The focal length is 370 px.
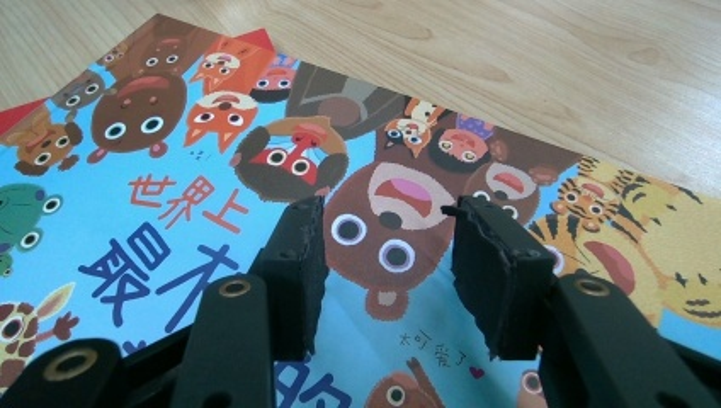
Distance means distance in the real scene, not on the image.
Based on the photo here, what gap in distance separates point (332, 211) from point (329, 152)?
0.03m

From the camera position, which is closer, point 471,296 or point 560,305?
point 560,305

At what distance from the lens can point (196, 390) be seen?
46 mm

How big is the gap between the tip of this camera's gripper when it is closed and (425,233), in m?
0.01

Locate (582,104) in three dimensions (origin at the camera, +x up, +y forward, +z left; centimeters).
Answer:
(4.6, 17.0, -10.3)

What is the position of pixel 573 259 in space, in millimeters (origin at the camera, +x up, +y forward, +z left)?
(-17, 112, -65)

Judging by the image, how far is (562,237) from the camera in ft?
0.38

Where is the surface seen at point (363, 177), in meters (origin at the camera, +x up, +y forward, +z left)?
(0.009, 0.134, -0.001)

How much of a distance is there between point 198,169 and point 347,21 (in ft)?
0.43

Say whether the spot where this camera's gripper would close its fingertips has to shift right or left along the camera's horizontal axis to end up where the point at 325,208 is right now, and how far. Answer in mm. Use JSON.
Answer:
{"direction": "left", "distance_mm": 21}

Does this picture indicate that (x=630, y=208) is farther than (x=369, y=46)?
No

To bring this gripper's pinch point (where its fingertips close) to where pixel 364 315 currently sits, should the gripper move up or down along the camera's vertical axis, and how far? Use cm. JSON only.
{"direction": "down", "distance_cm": 2.6}

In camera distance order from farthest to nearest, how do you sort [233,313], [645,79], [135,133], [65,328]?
[645,79]
[135,133]
[65,328]
[233,313]

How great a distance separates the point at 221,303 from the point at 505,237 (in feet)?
0.18

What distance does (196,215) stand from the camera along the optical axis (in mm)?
131

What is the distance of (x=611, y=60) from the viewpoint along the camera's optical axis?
0.18 meters

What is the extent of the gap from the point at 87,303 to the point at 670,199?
192 millimetres

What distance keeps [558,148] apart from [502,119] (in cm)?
4.1

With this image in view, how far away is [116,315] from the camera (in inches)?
4.53

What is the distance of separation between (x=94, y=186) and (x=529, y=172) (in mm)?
162

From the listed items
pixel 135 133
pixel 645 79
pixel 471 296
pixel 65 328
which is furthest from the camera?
pixel 645 79

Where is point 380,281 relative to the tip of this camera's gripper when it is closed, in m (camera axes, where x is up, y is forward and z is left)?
(-0.017, 0.002, 0.003)

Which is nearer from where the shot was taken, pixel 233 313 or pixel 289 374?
pixel 233 313

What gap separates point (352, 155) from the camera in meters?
0.14

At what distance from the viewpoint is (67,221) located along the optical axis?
0.13m

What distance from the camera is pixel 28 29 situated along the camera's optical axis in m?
0.24

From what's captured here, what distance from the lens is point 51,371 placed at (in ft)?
0.16
